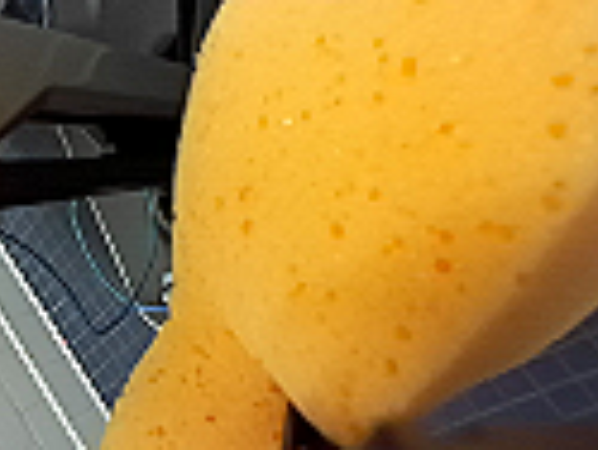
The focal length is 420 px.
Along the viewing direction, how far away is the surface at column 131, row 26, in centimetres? 48.9cm
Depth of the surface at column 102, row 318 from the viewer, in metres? 0.926m
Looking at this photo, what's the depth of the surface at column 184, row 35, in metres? 0.471m
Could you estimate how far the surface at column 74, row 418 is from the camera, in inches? 36.6in
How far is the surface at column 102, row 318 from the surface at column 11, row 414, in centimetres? 28.8cm
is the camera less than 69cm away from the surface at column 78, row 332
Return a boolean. false
